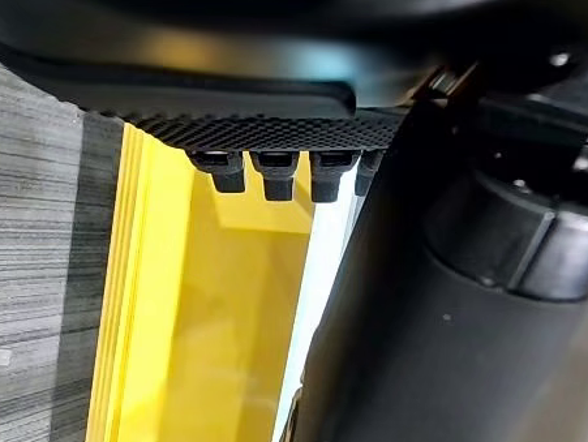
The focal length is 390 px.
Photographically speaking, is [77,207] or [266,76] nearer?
[266,76]

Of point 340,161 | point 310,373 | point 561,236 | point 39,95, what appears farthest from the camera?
point 39,95

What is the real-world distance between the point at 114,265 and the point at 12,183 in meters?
0.20

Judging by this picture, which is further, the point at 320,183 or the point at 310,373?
the point at 320,183

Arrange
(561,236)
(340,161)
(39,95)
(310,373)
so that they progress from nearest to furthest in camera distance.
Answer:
1. (561,236)
2. (310,373)
3. (340,161)
4. (39,95)

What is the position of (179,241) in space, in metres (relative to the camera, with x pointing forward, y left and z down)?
(0.578, 0.167, 0.031)

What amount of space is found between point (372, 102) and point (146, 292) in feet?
1.79

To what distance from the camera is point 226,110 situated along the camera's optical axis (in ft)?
0.22

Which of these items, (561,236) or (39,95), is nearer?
(561,236)

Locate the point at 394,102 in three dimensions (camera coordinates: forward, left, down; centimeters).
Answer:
(6.3, -1.6, -1.9)

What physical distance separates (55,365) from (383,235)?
78.8 cm

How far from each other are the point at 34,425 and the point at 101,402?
0.767ft

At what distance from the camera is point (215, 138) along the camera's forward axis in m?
0.10

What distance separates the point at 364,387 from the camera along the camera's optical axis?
0.07 m

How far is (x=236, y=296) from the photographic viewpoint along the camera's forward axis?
0.70 metres

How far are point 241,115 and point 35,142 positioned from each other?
2.121ft

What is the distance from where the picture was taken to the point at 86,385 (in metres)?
0.73

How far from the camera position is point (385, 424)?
6.9cm

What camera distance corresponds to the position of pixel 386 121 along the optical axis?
8.5cm

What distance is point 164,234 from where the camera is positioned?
21.94 inches

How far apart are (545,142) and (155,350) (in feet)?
2.00

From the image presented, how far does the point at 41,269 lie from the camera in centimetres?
63.4

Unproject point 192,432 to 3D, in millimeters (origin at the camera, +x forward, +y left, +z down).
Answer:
(675, 174, 363)
